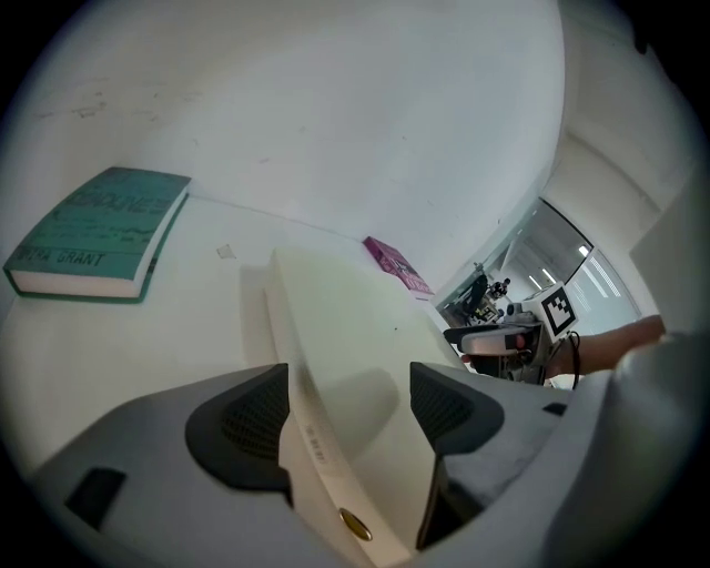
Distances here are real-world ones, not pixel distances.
Between the spot at pixel (336,273) and the spot at pixel (486,176), what's the distance?
=> roughly 913 mm
Is the spot at pixel (256,155) farther from the camera than the spot at pixel (336,273), or is it the other way around?
=> the spot at pixel (256,155)
What distance is there between the spot at pixel (256,155) and the spot at pixel (476,387)?
=> roughly 399 mm
